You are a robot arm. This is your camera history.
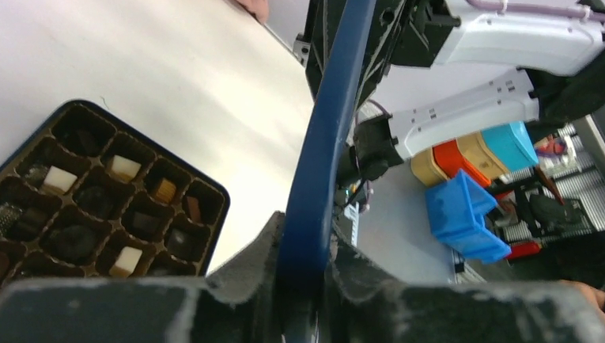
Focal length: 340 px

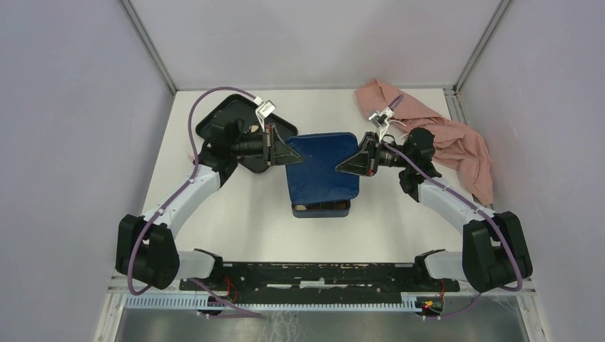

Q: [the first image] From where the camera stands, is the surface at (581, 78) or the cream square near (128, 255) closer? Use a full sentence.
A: Comparing the surface at (581, 78) with the cream square near (128, 255), the nearer to the camera is the cream square near (128, 255).
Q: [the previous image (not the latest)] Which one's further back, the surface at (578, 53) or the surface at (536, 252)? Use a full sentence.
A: Seen from the camera, of the surface at (578, 53) and the surface at (536, 252) the further one is the surface at (536, 252).
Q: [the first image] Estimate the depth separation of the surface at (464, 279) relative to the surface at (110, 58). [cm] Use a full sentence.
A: The range offset of the surface at (464, 279) beyond the surface at (110, 58) is 44.3 centimetres.
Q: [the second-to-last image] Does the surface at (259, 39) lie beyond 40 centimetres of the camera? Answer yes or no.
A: Yes
